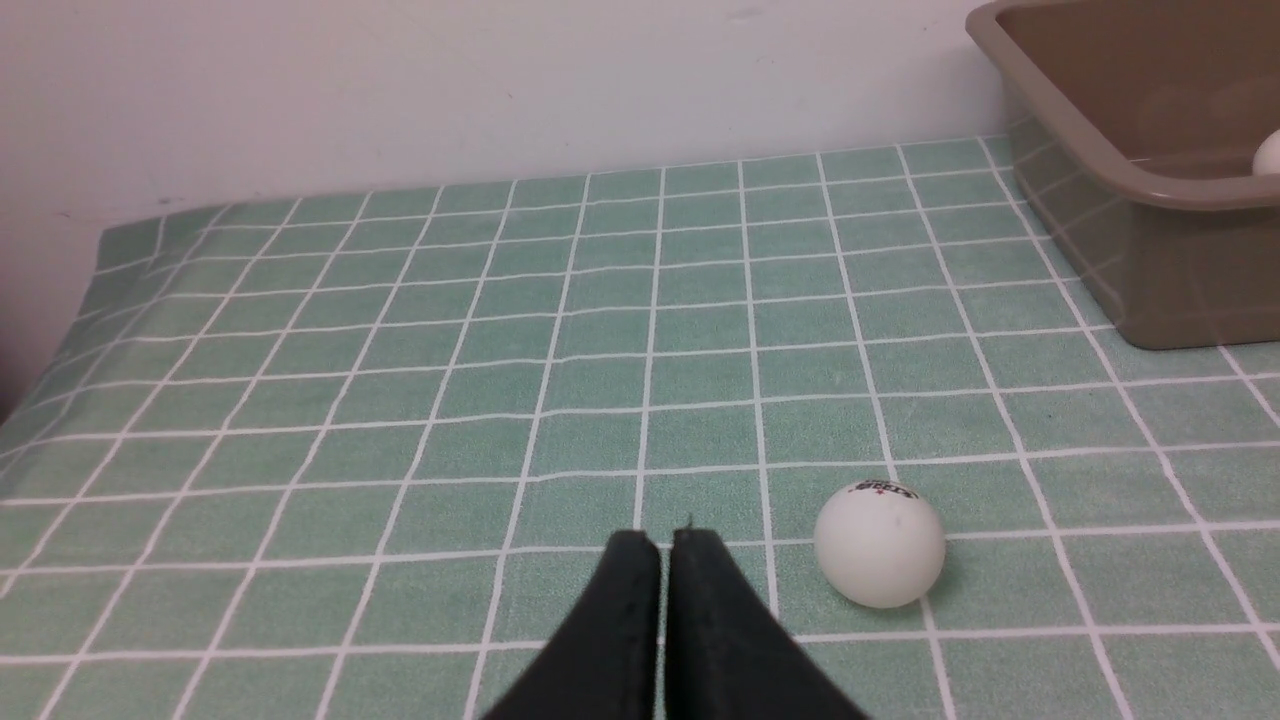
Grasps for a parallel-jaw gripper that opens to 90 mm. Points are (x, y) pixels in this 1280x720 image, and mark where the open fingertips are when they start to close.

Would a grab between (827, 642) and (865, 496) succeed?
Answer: Yes

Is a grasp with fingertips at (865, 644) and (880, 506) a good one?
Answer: Yes

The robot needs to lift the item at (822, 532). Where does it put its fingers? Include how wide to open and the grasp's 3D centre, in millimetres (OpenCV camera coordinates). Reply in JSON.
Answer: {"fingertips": [[776, 545], [982, 592]], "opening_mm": 64, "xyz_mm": [74, 62, 286]}

